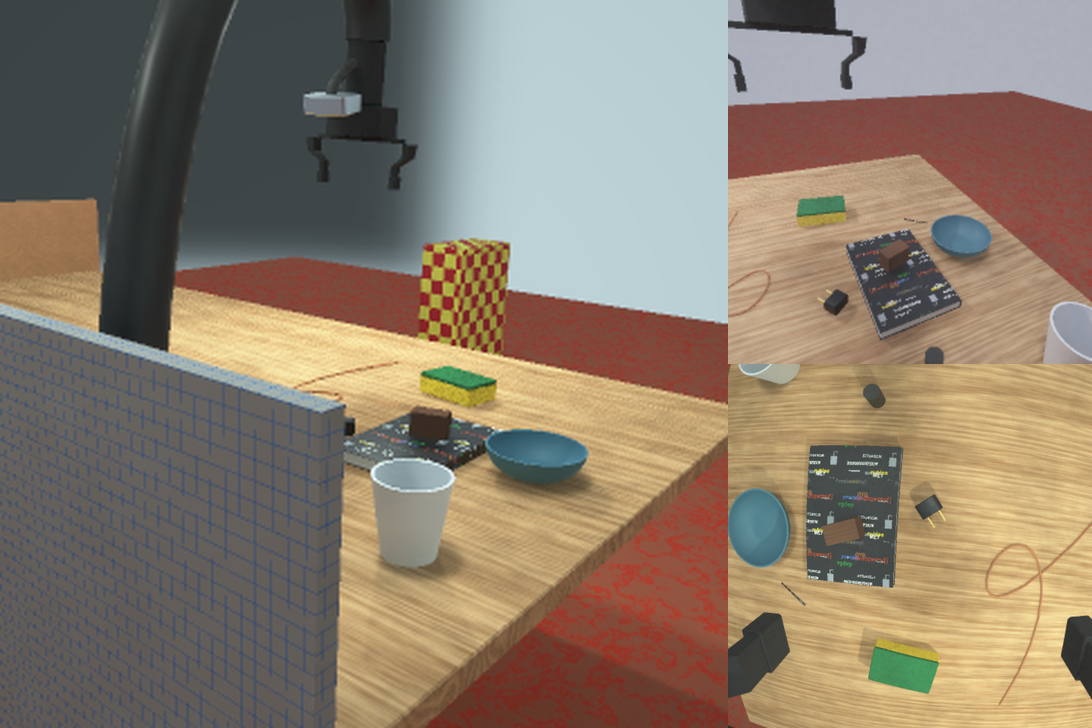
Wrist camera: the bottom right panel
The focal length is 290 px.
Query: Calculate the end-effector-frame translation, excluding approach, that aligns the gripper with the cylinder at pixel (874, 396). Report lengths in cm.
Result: left: 8.9 cm; up: 17.7 cm
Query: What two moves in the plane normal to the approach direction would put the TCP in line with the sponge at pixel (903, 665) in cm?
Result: left: 6.1 cm; down: 23.4 cm
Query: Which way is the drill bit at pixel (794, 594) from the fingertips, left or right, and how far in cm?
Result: left: 25.3 cm
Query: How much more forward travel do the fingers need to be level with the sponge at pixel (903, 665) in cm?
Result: ~30.1 cm
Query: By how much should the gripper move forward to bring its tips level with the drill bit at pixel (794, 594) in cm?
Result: ~32.9 cm
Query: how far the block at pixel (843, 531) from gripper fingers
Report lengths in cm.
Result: ~31.6 cm
